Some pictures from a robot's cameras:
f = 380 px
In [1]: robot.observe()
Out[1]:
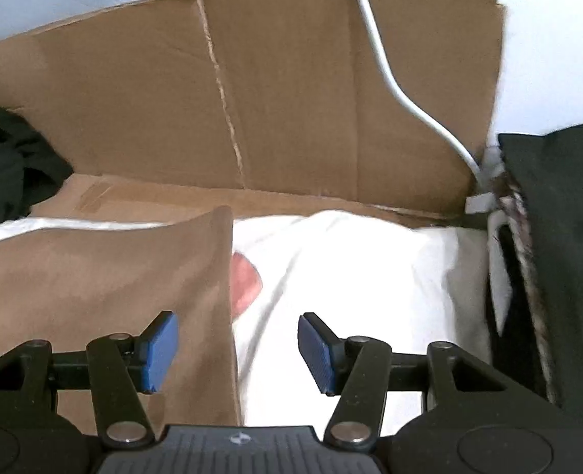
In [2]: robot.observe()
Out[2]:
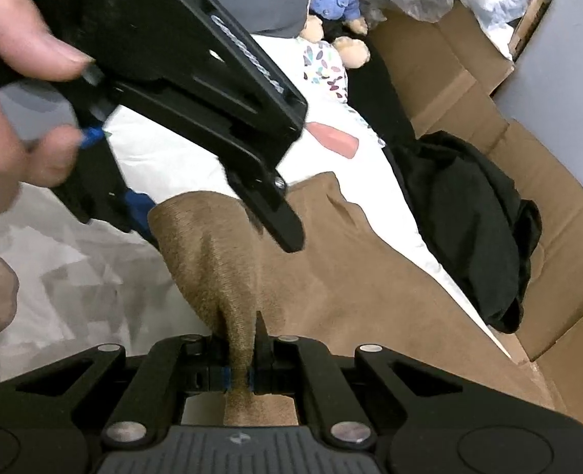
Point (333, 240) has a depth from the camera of 36.2 centimeters.
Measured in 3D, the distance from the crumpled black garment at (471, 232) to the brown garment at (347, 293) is 22.4 centimeters.
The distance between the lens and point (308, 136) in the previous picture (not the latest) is 33.5 centimeters.
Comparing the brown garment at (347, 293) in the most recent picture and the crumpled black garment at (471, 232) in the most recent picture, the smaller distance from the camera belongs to the brown garment.
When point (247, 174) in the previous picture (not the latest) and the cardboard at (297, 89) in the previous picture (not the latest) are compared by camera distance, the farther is point (247, 174) in the previous picture (not the latest).
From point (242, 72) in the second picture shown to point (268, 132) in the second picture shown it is 2.3 centimeters.
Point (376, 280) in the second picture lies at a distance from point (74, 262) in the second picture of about 26.0 centimeters.
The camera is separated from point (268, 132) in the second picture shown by 12.1 centimeters.
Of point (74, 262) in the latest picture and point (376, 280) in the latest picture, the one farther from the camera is point (376, 280) in the latest picture.
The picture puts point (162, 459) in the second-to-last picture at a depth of 4.7 centimeters.
